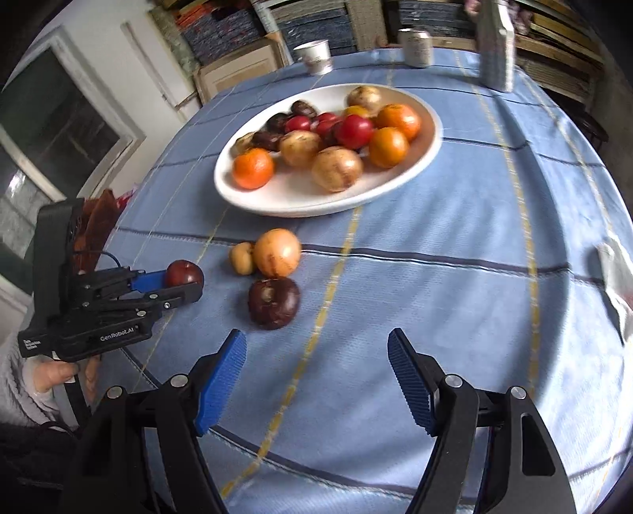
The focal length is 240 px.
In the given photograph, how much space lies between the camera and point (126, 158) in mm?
940

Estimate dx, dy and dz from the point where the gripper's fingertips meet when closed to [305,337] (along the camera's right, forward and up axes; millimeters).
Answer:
(-10, 41, -12)

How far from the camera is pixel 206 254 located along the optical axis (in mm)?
246

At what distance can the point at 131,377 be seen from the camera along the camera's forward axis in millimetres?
192

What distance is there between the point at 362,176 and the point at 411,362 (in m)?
0.182

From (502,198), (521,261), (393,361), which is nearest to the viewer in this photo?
(393,361)

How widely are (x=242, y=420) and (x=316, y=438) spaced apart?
5.6cm

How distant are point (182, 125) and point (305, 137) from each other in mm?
1536

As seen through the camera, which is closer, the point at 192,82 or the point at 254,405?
the point at 254,405

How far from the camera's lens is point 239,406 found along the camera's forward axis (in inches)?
6.06

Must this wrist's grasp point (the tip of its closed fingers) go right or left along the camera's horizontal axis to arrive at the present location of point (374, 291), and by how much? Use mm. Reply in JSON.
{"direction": "right", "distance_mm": 39}

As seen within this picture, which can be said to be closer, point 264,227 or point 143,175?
point 264,227

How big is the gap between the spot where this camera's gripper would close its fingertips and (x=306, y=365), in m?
0.043

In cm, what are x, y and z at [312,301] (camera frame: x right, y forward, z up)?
(-0.4, 18.3, -2.4)

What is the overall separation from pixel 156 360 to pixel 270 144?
0.840 feet

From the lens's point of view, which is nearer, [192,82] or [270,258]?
[270,258]

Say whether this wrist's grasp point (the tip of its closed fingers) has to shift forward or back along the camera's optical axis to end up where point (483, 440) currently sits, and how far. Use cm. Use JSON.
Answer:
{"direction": "back", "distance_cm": 3.3}

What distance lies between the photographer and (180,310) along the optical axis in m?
0.218

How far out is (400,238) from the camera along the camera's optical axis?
0.608 feet

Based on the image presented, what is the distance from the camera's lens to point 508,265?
14.5 cm

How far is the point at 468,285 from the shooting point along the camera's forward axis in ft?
0.495

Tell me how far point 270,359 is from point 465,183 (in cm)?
22.9

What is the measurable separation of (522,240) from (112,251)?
23.29 inches

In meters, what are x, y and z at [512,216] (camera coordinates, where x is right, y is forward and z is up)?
(0.170, 0.160, 0.047)

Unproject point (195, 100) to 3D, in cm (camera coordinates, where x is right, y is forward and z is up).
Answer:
(-84.2, 121.4, 116.1)

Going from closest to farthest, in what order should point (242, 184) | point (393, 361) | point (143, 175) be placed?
point (393, 361) < point (242, 184) < point (143, 175)

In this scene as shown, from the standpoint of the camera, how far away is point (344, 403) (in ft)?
0.459
